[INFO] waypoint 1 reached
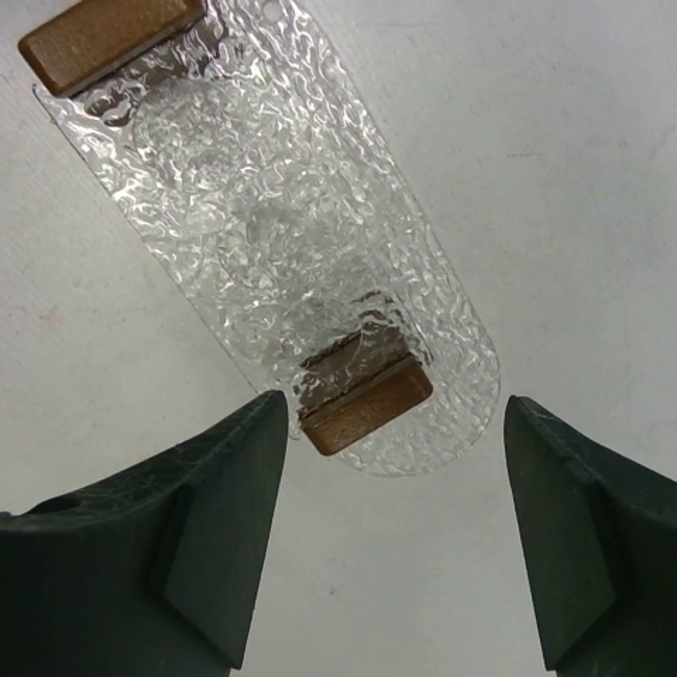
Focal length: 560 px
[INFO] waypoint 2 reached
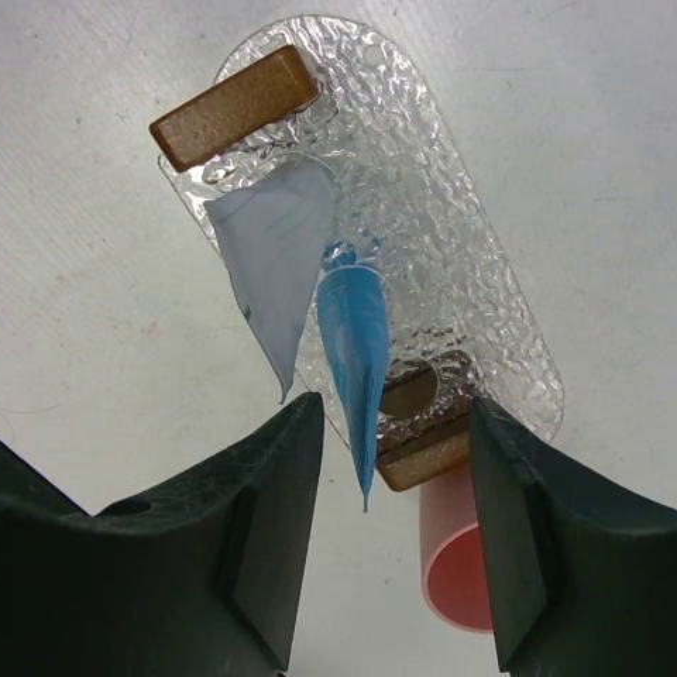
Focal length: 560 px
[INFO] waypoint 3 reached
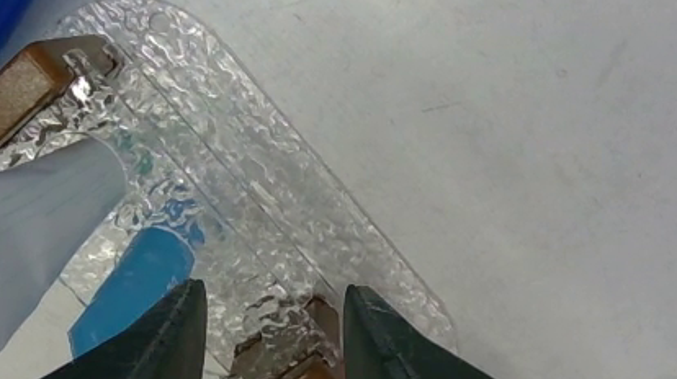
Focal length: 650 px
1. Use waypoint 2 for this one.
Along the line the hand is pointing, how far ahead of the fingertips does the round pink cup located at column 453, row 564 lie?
0.016 meters
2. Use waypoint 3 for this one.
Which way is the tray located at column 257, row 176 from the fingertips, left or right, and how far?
Left by 0.011 meters
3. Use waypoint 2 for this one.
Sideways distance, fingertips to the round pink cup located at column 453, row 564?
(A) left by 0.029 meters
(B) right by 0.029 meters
(B)
